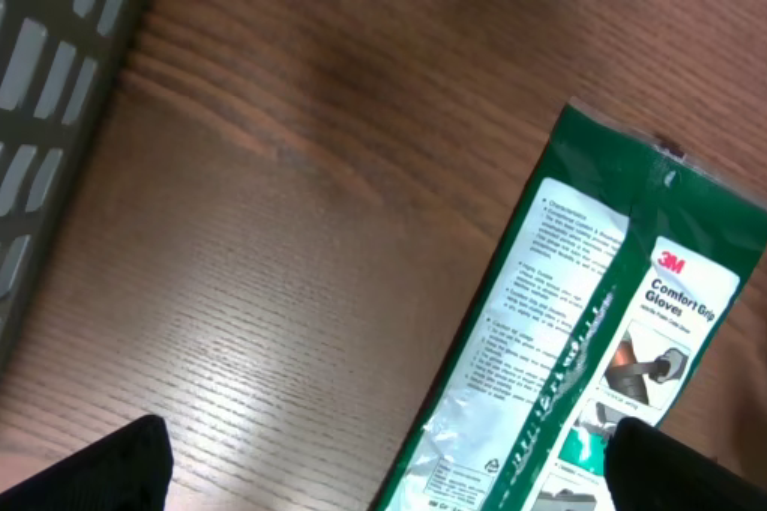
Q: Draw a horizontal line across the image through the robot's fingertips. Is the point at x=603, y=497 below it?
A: yes
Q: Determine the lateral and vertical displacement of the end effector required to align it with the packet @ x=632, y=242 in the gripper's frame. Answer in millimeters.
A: right by 130 and down by 26
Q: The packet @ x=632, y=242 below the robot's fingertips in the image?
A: no
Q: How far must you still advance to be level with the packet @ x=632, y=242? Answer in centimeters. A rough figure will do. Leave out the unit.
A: 17
